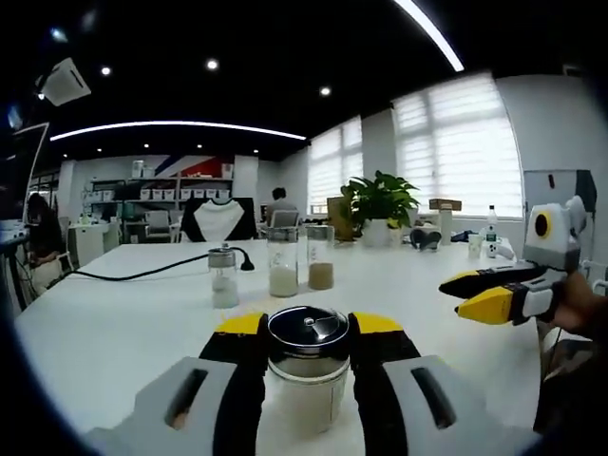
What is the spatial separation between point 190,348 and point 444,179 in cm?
259.4

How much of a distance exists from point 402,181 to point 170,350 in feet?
3.24

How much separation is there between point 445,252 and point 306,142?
4401 mm

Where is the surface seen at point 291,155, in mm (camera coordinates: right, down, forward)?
(-522, -1914, 5135)

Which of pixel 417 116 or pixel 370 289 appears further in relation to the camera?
pixel 417 116

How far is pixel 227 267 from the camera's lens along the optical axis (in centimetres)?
27.7

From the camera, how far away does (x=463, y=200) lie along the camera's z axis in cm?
176.8

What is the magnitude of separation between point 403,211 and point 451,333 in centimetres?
80.2

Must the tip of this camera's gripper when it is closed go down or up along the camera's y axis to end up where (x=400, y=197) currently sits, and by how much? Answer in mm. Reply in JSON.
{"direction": "up", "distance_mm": 182}

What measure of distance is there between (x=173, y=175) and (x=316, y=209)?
3.72m

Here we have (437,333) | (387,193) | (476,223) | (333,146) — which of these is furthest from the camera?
(333,146)

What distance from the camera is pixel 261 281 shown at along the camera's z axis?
1.353 ft

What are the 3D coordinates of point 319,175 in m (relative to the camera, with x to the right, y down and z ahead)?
(0.192, -1.079, 4.124)

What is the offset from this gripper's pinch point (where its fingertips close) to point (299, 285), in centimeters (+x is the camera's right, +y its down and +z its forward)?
(-2.0, 7.2, 27.7)

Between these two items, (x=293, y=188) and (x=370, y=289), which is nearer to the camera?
(x=370, y=289)

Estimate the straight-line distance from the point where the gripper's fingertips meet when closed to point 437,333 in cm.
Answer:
19.7

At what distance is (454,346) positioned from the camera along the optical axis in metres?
0.15

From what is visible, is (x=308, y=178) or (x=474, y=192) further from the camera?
(x=308, y=178)

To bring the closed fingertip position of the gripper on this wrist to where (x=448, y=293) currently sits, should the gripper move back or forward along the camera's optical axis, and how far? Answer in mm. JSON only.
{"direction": "forward", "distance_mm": 35}

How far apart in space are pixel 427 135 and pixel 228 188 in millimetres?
4486

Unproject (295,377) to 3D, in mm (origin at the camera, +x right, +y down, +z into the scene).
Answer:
(-8, 80, 83)

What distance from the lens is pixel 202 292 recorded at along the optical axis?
325 millimetres

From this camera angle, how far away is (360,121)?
3009mm

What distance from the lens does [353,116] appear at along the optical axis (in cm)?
312.9

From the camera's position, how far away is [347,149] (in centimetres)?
339.6

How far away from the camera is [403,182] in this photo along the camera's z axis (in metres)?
0.87

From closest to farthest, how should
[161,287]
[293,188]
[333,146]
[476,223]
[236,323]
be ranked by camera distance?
[236,323]
[161,287]
[476,223]
[333,146]
[293,188]
